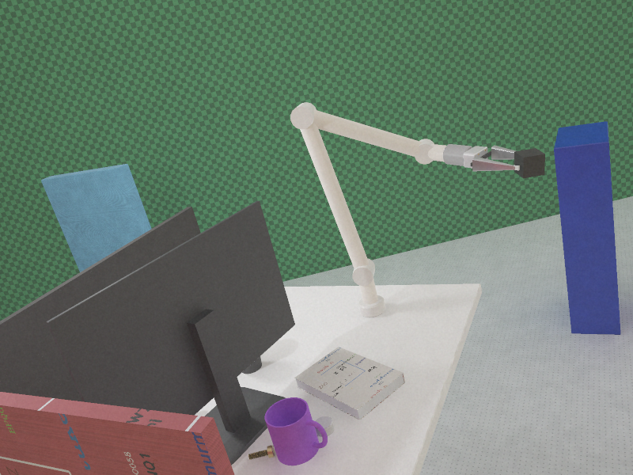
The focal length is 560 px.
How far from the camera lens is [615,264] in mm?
2571

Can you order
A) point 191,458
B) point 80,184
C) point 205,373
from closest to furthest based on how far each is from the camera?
1. point 191,458
2. point 205,373
3. point 80,184

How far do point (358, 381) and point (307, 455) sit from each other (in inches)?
8.42

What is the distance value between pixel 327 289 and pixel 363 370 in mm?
519

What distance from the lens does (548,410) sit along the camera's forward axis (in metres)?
2.35

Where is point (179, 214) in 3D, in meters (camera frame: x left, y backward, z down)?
(0.451, -1.839, -0.077)

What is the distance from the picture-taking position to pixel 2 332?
1.29 m

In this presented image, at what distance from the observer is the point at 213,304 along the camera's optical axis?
1172 millimetres

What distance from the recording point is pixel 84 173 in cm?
270.8

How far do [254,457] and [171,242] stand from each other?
87.7 cm

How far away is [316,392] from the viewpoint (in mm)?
1246

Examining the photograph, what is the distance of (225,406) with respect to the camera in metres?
1.17

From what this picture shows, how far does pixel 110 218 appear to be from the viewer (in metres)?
2.76

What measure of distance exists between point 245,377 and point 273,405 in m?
0.31

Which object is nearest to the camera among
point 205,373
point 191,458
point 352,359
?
point 191,458

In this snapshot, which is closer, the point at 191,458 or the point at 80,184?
the point at 191,458

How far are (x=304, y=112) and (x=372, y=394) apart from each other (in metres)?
0.67

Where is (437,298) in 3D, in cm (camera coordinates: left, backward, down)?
(-33.1, -153.6, 16.8)

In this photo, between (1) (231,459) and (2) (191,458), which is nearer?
(2) (191,458)

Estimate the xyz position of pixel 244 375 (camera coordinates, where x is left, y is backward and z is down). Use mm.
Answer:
(180, -1409, 348)

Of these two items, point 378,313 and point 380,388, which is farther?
point 378,313

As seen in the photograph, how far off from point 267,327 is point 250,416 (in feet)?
0.67

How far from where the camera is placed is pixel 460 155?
1411 mm
